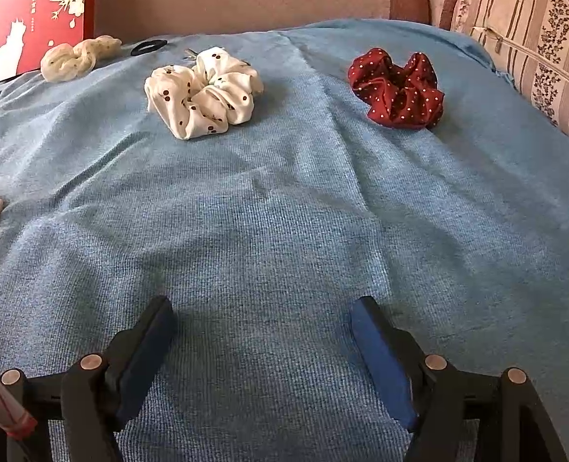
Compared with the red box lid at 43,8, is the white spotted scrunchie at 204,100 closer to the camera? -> Yes
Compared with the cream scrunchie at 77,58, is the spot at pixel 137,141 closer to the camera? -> Yes
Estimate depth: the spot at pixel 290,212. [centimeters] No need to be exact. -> Approx. 15 centimeters
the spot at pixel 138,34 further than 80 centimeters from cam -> No
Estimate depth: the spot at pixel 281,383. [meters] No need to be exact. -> Approx. 0.10 meters
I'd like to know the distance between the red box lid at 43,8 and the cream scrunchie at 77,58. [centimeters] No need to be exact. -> Approx. 19 centimeters
